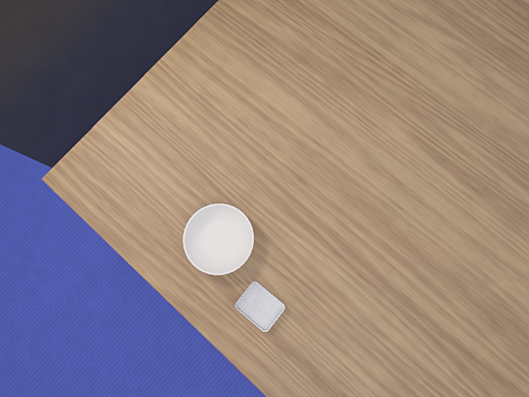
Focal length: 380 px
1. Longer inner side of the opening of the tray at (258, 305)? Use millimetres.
76mm
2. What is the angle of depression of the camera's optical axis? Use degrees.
79°
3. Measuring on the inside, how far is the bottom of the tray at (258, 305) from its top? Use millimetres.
9mm
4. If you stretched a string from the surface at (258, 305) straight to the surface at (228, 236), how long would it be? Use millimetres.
146mm
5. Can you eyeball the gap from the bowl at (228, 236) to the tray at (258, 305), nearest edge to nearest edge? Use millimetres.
43mm
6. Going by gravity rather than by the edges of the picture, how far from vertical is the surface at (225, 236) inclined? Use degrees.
90°
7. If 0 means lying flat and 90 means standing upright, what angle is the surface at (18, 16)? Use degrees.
90°
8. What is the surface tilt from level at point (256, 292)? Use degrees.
0°
